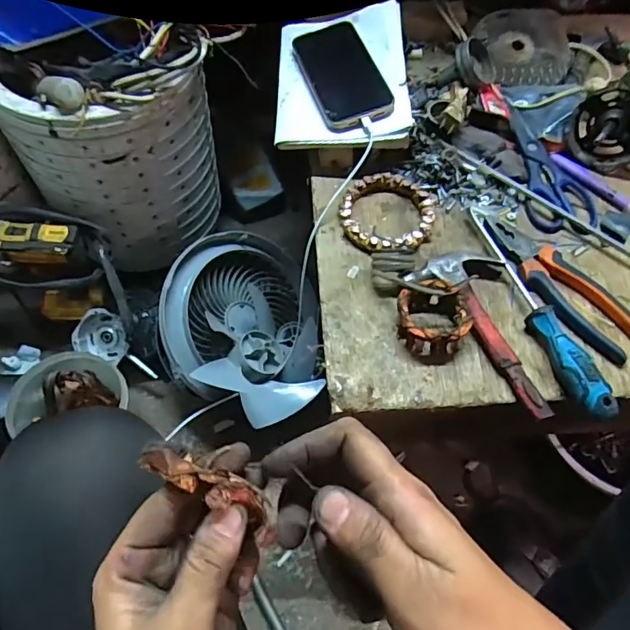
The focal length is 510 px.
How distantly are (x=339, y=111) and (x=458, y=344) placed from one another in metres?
0.290

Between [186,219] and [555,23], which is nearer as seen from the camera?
[555,23]

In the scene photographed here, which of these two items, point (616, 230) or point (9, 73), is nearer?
point (616, 230)

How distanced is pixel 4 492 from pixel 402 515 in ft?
0.766

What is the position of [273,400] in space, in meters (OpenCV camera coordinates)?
(-0.055, 0.114, 0.678)

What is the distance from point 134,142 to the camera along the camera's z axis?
25.40 inches

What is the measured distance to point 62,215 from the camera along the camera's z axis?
0.707 meters

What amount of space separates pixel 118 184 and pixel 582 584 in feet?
2.281

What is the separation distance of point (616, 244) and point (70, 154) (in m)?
0.641

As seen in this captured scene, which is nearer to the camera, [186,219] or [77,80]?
[77,80]

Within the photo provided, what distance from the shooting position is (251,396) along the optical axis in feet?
2.202

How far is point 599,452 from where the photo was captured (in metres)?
0.669

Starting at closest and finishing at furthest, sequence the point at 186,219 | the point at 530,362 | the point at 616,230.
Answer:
the point at 530,362 → the point at 616,230 → the point at 186,219

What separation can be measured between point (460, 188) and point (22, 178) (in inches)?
25.48

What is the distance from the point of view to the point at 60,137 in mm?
613

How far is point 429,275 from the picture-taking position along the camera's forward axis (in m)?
0.501

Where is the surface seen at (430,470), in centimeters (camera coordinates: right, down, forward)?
(16.9, 22.7, 74.5)

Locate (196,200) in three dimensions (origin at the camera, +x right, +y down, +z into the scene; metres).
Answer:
(-0.189, -0.182, 0.814)

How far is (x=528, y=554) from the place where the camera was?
0.644 metres

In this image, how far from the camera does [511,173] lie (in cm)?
57.9

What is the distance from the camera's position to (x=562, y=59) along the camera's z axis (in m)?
0.671

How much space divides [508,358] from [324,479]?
0.966 feet

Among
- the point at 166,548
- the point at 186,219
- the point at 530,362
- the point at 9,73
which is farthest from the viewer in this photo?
the point at 186,219
